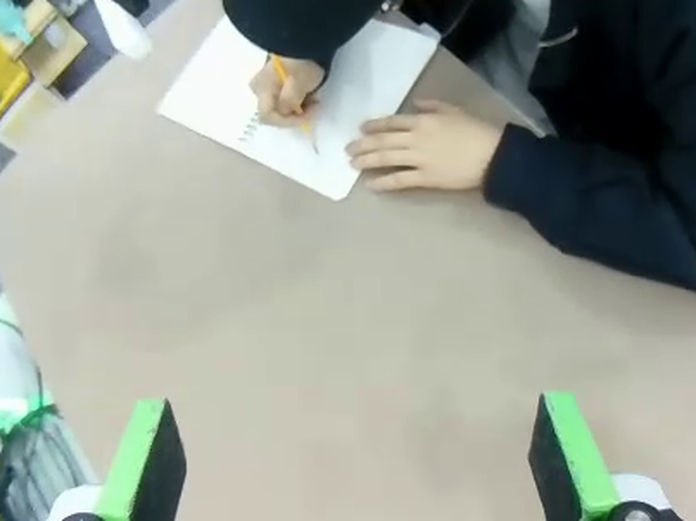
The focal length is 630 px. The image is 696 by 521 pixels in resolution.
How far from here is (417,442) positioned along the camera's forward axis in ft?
1.799

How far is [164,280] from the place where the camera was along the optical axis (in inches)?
26.39

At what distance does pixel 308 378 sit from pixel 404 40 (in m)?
0.377

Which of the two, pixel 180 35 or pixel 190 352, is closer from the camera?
pixel 190 352

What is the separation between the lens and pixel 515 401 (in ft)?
1.751

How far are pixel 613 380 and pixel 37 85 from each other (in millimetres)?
1938

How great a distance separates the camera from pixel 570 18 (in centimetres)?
51.9

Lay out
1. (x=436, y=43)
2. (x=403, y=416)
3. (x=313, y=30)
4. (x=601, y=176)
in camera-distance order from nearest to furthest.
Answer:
(x=313, y=30) → (x=601, y=176) → (x=403, y=416) → (x=436, y=43)

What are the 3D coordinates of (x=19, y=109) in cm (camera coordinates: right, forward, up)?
(-108.5, 183.8, 48.9)

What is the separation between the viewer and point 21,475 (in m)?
0.804

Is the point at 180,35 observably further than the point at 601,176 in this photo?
Yes

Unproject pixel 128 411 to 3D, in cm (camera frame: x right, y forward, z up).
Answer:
(-23.8, 63.9, -16.1)

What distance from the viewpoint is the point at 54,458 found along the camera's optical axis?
804 millimetres

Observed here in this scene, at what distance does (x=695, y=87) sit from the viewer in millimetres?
416

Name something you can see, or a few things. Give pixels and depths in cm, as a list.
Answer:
- notebook (327, 94): 67.5 cm

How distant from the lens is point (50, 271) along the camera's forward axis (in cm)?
72.2

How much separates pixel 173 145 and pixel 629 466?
59.4cm

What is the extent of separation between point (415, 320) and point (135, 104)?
17.92 inches
